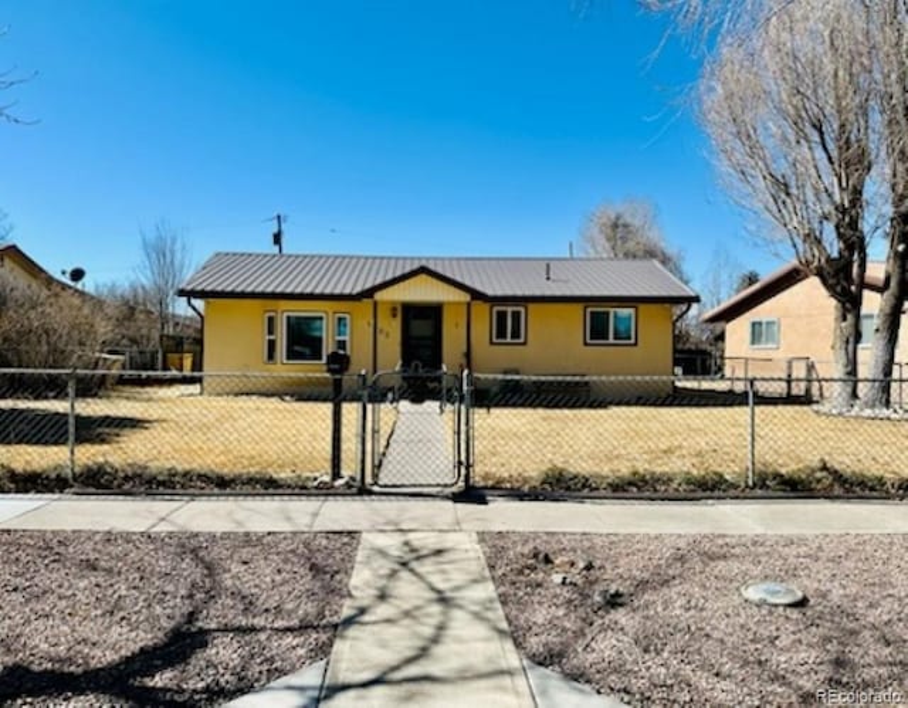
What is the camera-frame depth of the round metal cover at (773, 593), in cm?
385.2
